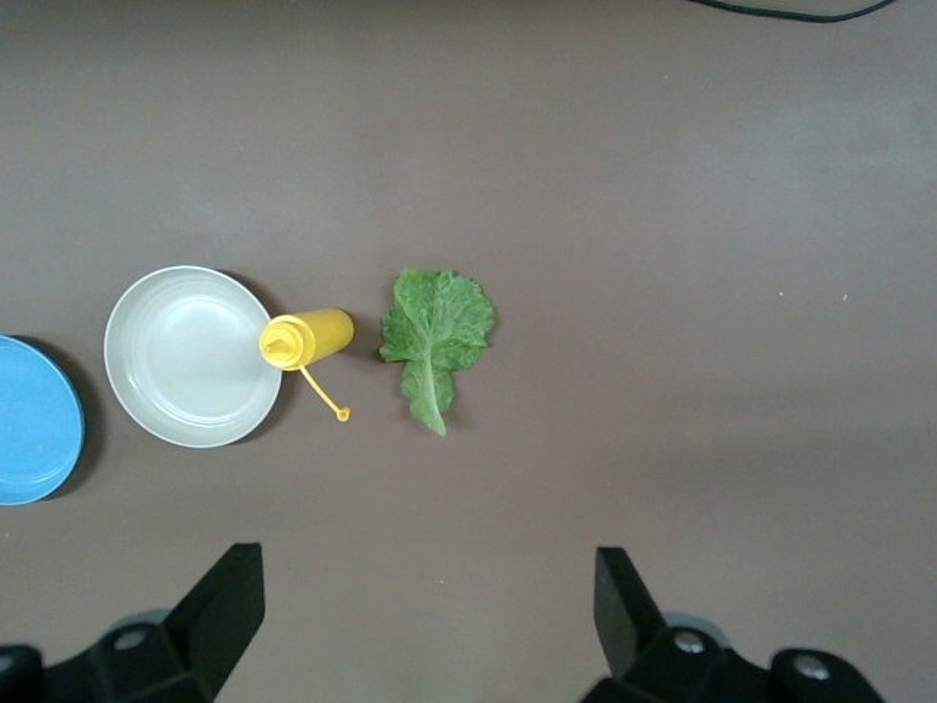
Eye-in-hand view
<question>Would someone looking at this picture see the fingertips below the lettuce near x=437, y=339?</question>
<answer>Yes.</answer>
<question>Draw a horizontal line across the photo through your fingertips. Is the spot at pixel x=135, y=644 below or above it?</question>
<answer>Below.</answer>
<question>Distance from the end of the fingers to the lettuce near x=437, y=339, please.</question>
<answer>17.0 inches.</answer>
